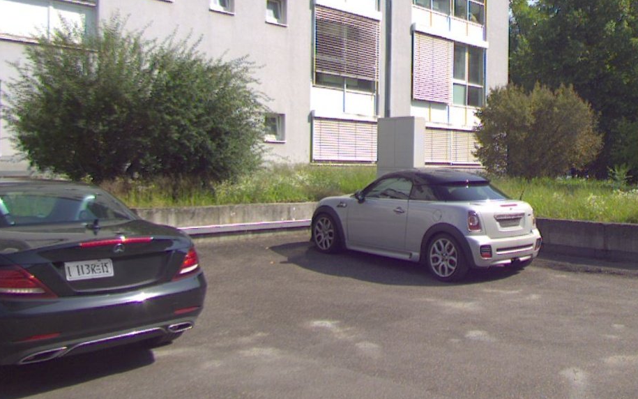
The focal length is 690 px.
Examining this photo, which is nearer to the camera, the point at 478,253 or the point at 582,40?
the point at 478,253

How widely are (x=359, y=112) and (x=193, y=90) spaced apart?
10258mm

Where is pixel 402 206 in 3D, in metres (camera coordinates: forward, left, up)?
(9.14, -1.12, -0.09)

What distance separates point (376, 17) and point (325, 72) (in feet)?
8.34

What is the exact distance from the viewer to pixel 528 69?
1438 inches

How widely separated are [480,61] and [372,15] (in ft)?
20.6

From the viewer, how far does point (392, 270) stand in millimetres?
9424

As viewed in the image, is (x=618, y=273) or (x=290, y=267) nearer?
(x=618, y=273)

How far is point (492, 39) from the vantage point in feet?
84.4

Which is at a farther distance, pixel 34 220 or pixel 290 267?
pixel 290 267

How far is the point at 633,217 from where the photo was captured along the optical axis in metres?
9.71

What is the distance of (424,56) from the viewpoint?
22.9 metres

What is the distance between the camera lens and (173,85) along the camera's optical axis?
11.2 m

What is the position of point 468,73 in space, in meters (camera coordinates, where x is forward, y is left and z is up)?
(24.86, -5.50, 4.46)

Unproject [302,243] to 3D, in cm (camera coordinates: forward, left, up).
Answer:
(1112, 21, -66)

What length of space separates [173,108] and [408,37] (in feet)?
42.0

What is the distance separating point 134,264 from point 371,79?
57.5 ft

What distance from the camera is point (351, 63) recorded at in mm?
20859

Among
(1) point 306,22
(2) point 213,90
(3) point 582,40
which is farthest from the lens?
(3) point 582,40

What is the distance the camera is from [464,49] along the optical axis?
24753mm

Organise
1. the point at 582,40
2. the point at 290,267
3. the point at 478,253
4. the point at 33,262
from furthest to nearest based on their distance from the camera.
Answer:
1. the point at 582,40
2. the point at 290,267
3. the point at 478,253
4. the point at 33,262

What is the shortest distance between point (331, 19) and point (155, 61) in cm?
1241

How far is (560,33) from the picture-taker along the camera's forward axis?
108 feet
